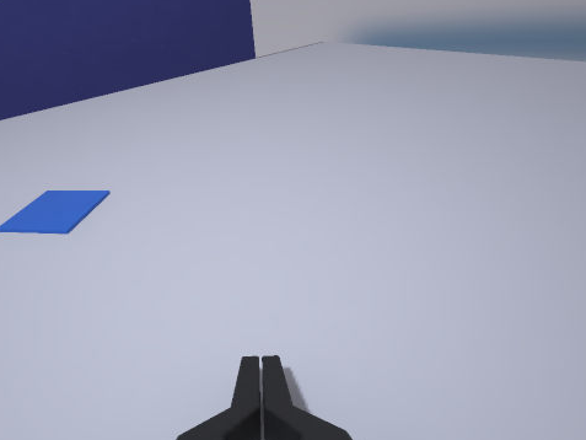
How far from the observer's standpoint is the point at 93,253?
18.9cm

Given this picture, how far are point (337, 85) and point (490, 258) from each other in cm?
30.5

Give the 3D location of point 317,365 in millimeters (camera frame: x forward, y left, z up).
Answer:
(129, -8, -48)

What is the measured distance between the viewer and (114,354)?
135 mm

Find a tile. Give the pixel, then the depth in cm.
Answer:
[54, 212], 22.3 cm

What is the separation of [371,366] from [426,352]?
0.064 feet

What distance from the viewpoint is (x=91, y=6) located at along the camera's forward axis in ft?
2.046

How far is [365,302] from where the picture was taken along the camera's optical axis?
152 millimetres

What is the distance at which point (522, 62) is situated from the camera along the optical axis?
45.1cm

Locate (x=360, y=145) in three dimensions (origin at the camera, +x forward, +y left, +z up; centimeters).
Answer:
(28.4, -4.7, 5.2)

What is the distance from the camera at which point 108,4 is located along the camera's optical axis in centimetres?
63.9

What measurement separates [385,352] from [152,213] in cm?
14.9

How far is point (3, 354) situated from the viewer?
136 mm

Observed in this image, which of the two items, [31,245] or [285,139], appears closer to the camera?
[31,245]

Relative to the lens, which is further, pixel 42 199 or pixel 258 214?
pixel 42 199

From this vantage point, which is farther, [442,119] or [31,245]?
[442,119]

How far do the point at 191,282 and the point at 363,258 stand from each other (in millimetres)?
76

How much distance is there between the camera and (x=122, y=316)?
0.495 ft
